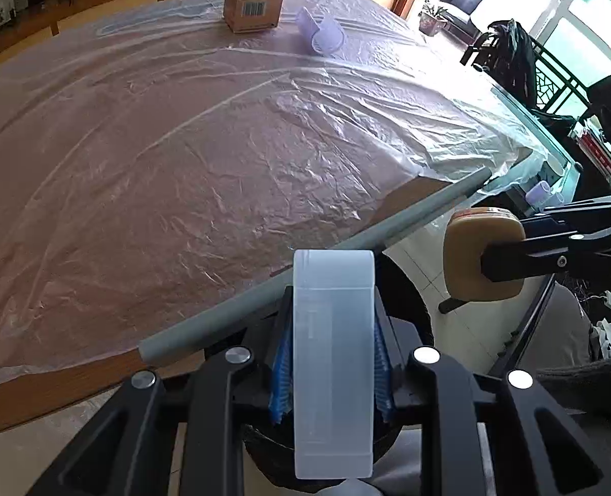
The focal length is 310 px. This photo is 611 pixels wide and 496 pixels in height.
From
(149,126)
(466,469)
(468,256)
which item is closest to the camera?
(466,469)

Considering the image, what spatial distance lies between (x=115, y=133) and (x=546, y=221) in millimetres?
304

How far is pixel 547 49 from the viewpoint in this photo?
133.5 cm

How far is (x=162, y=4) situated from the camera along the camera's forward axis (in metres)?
0.312

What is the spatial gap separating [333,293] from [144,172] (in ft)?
0.548

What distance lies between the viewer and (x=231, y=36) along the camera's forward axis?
286 millimetres

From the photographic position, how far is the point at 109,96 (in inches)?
8.50

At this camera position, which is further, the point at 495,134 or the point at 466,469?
the point at 495,134

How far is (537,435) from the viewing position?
43 mm

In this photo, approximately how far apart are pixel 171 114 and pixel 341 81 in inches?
6.57

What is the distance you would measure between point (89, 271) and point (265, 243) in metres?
0.112

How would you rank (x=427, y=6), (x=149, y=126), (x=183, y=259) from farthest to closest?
(x=427, y=6)
(x=149, y=126)
(x=183, y=259)

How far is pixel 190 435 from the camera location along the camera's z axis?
5.3 centimetres

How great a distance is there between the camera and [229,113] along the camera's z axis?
229 millimetres

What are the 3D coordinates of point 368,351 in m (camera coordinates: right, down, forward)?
(0.018, 0.031, 0.088)

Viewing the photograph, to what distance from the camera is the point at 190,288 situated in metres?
0.165

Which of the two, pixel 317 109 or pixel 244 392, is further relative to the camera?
pixel 317 109

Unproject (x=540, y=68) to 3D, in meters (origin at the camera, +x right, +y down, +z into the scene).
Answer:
(1.582, -1.200, 1.406)

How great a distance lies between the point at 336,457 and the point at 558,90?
239.2 centimetres

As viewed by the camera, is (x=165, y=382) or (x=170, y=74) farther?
(x=170, y=74)

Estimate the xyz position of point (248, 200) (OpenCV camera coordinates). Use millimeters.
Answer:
(-37, -30, 197)

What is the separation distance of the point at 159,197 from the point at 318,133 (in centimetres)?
13.1

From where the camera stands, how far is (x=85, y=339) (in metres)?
0.138
